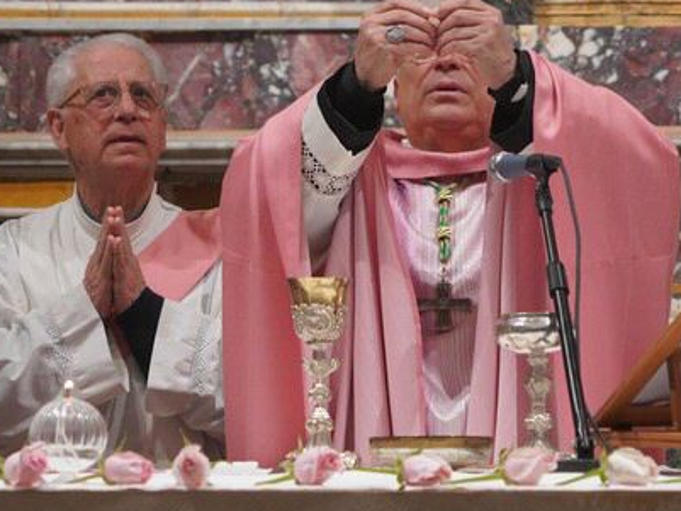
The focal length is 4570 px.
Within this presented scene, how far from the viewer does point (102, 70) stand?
10.6m

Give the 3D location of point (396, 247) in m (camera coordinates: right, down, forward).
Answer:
(0.11, -0.02, 8.82)

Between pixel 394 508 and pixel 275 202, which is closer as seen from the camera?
pixel 394 508

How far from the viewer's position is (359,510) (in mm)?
5824

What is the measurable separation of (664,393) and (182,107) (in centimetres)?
789

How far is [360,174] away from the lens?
8.94 m

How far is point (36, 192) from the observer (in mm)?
12771

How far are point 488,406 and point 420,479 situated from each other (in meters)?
2.75

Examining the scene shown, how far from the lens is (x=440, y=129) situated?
360 inches

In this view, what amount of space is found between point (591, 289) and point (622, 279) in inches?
2.9

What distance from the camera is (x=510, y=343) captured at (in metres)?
7.15

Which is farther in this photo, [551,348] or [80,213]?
[80,213]

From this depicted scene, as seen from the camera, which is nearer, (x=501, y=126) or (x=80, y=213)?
(x=501, y=126)

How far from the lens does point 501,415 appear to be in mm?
8617

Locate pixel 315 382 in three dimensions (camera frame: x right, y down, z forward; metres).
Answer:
(-0.04, 0.21, 7.42)

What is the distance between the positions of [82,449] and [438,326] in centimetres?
241

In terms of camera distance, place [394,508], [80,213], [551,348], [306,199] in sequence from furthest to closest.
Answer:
1. [80,213]
2. [306,199]
3. [551,348]
4. [394,508]

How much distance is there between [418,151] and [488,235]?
462 mm

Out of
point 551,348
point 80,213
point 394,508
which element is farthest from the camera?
point 80,213

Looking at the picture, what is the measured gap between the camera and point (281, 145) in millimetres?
8576

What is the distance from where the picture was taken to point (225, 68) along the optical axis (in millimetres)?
15342

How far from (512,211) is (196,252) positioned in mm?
1925

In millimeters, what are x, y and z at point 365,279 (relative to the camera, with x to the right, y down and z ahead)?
(49, 45, 8745)
